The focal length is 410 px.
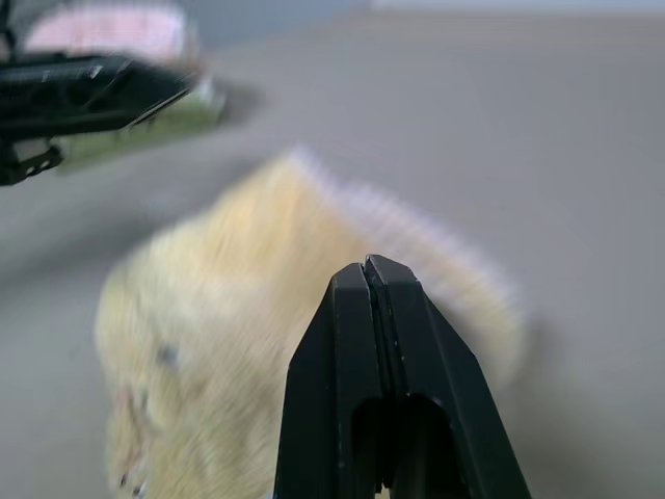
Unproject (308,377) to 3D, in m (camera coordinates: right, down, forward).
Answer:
(-0.003, 0.020, 0.063)

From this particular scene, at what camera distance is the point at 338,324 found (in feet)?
0.225

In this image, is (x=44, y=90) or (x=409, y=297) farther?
(x=44, y=90)

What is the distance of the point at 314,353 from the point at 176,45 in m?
0.384

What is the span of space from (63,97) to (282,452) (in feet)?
0.486

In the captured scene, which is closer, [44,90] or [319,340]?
[319,340]

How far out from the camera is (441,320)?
2.79 inches

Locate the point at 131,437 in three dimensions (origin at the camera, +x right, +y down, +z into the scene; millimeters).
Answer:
(-57, 55, 119)

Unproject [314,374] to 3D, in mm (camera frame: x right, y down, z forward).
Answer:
(-2, 20, 64)

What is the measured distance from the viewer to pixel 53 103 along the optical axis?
0.471ft

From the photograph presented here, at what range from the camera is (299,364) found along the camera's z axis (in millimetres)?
66

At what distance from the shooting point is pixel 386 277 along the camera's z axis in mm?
80

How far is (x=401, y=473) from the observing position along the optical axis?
65 millimetres

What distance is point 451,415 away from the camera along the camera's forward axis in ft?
0.188

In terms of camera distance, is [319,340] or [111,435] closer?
[319,340]

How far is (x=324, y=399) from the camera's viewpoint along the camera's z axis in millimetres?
60

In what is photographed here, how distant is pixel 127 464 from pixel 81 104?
0.121 meters

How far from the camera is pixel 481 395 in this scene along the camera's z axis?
6.1 centimetres

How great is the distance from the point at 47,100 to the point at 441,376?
6.24 inches

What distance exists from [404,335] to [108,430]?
0.115 m
